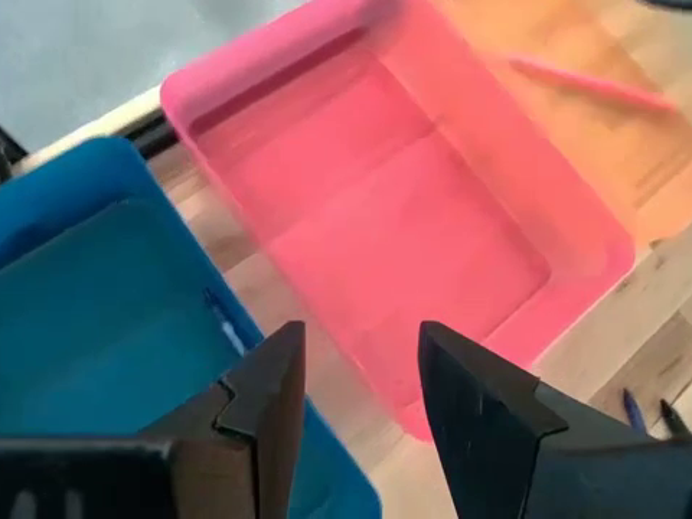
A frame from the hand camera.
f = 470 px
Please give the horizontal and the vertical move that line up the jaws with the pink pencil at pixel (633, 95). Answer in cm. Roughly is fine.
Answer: 25 right; 6 up
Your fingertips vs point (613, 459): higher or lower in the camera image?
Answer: higher
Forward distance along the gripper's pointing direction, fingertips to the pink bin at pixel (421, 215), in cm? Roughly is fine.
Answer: 24
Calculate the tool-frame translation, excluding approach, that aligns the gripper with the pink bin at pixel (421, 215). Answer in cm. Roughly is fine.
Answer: 6 right; 3 down
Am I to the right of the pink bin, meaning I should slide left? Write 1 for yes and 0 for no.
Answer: 0
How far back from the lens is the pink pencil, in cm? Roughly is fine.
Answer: 40
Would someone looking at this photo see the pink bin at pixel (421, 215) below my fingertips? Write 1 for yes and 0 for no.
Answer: 0
